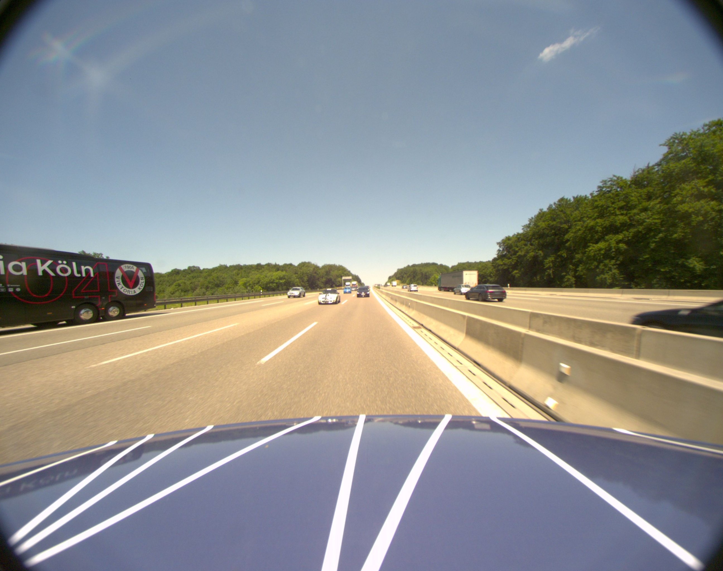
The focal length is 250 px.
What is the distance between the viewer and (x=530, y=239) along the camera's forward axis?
71708mm

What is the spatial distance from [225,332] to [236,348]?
3.20 metres

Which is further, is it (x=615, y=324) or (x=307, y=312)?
(x=307, y=312)

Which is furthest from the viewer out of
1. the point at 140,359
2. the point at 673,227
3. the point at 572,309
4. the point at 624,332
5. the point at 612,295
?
the point at 673,227

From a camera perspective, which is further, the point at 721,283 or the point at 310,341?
the point at 721,283

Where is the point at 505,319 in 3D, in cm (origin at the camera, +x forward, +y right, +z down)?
(720, 403, 88)

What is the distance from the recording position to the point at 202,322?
13.0 m

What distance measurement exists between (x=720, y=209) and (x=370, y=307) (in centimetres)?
4900

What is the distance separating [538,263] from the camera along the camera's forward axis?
72941mm

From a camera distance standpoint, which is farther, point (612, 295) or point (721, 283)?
point (721, 283)

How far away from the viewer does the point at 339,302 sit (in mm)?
25216

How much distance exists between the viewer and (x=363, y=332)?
30.2 ft

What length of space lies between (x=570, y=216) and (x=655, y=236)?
71.2ft

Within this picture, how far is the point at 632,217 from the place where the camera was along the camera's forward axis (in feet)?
132

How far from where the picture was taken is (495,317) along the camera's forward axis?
7764 mm

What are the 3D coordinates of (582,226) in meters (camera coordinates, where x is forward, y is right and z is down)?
(46.78, 40.39, -11.40)

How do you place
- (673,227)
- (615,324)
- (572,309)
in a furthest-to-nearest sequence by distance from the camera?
(673,227) > (572,309) > (615,324)

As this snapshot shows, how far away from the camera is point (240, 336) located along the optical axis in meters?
9.07

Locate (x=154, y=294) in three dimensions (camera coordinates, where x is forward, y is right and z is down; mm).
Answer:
(16557, -13622, 370)

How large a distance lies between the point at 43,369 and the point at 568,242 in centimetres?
7764

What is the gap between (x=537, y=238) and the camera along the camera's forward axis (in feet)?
218

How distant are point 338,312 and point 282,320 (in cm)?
411

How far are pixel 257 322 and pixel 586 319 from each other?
48.7 feet
